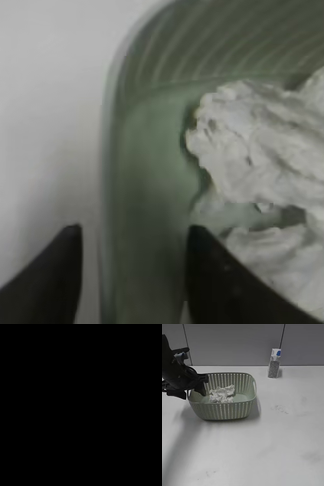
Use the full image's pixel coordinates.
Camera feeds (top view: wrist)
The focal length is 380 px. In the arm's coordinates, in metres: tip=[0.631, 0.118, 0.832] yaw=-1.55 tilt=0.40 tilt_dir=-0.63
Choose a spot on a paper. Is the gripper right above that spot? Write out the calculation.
Paper: pixel (272, 159)
Going straight down, the gripper lands at: (104, 219)
Offset right in the image ≈ 0.063 m
Offset up in the image ≈ 0.029 m
Image right, in the arm's axes = (cos(yaw), sin(yaw)) = (cos(-1.55), sin(-1.55)) = (0.021, -1.000)
Image up, in the arm's axes = (-sin(yaw), cos(yaw)) = (1.000, 0.021)
Move = offset right × image right + offset up × image up = 0.063 × (0.021, -1.000) + 0.029 × (1.000, 0.021) = (0.030, -0.062) m
New position = tip + move = (0.631, 0.118) + (0.030, -0.062) = (0.661, 0.056) m
Length of the move = √(0.030² + (-0.062)²) = 0.069 m
Lined up (within 0.02 m)? 0.069 ≥ 0.02, so no
